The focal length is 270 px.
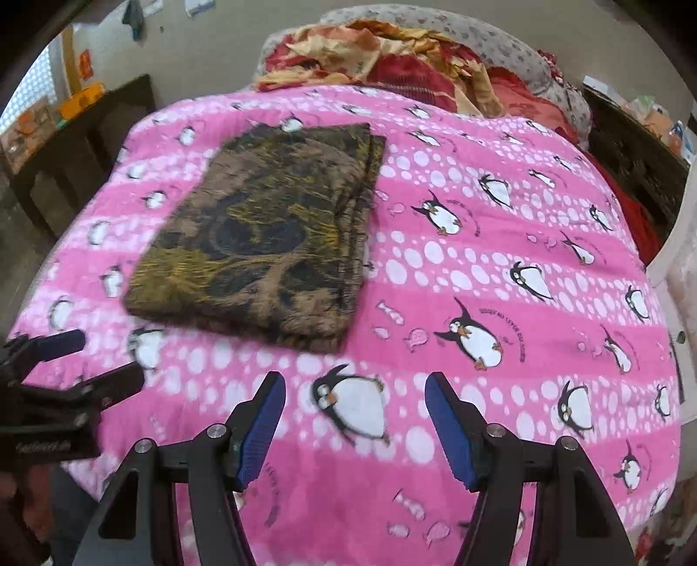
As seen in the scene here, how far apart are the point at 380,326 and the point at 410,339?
24 mm

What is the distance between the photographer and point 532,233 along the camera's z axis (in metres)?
0.26

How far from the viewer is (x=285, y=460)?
0.15m

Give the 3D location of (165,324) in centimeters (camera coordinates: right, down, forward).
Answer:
(-15.7, 1.7, 19.0)

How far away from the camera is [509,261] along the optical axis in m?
0.24

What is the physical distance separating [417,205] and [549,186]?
23.0cm

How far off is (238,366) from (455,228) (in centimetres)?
23.6

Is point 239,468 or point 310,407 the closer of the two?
point 239,468

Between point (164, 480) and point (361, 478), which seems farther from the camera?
point (361, 478)

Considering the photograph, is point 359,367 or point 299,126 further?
point 299,126

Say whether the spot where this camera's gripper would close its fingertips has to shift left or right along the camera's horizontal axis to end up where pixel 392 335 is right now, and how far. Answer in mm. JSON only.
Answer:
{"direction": "right", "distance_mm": 30}

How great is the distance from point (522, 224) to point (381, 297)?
0.21 metres

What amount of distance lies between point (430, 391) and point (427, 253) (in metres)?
0.16

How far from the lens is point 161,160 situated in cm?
28.9

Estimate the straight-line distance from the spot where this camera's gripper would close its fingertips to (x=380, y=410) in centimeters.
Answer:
5.2

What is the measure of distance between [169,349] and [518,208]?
40.3cm

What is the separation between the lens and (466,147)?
318 mm

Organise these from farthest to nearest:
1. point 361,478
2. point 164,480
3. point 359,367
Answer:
point 359,367 → point 361,478 → point 164,480

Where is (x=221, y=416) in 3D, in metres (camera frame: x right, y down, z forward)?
(-0.088, 0.077, 0.158)

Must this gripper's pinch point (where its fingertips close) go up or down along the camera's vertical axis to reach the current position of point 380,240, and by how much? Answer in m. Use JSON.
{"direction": "up", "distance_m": 0.095}

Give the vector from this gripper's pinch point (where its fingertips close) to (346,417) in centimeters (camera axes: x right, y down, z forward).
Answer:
(-0.4, 3.6, 3.3)

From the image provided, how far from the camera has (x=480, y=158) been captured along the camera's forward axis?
31.3cm

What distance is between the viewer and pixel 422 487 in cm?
13.5

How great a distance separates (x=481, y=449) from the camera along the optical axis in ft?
0.20

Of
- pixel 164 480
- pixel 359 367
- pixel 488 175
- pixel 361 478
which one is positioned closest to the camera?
pixel 164 480

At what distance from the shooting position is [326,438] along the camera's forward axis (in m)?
0.15

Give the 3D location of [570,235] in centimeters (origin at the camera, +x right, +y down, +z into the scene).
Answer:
(28.6, -8.9, 25.4)
